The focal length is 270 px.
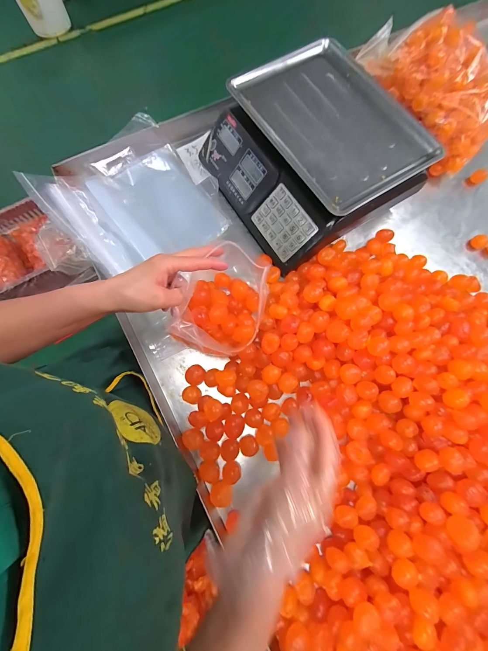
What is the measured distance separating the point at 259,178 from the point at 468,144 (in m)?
0.433

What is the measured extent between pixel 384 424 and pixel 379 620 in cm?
23.4

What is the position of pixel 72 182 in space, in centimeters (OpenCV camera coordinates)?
(-34.3, -28.6, 53.5)

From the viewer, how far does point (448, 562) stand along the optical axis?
0.360 meters

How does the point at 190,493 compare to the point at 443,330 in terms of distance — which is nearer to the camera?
the point at 190,493

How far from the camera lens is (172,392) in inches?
18.23

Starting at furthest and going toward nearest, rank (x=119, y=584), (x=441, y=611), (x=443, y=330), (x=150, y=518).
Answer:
1. (x=443, y=330)
2. (x=441, y=611)
3. (x=150, y=518)
4. (x=119, y=584)

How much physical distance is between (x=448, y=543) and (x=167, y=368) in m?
0.475

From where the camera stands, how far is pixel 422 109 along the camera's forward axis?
1.761 ft

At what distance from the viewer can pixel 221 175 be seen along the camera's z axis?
0.546 metres

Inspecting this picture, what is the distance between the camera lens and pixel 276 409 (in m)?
0.443

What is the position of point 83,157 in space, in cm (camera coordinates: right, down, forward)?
(-32.1, -33.4, 53.2)

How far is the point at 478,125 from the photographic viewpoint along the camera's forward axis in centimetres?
51.7

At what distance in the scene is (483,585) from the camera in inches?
14.00

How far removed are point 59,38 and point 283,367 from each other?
2.678 m

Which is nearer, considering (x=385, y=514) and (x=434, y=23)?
(x=385, y=514)

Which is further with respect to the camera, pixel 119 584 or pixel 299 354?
pixel 299 354

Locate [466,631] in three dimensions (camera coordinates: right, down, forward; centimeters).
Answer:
(28.1, 38.6, 33.8)

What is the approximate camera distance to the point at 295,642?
34.7 cm

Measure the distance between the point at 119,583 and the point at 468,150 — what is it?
0.833m

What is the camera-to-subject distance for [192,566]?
56.0 cm

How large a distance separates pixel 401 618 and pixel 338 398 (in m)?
0.268

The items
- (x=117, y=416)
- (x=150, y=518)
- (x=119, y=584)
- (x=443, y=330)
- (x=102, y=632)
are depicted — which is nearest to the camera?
(x=102, y=632)
